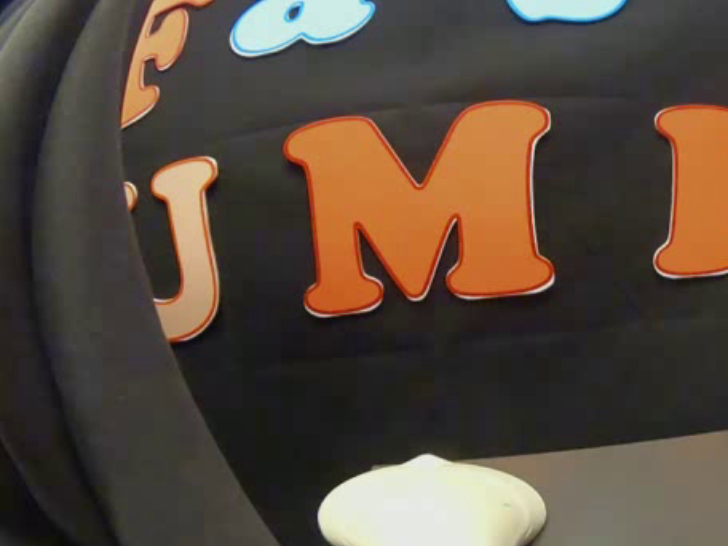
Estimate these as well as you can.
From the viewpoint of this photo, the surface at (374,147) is 74.1 cm away.
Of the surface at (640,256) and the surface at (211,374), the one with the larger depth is the surface at (211,374).
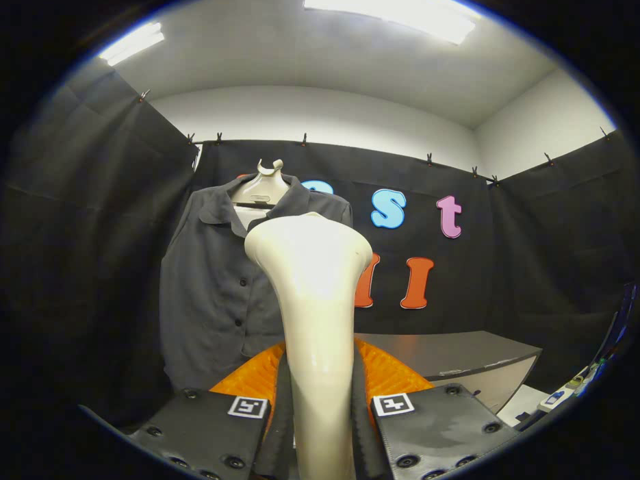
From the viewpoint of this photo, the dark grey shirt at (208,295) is 42.1 cm away.
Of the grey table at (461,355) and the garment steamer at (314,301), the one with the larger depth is the grey table.
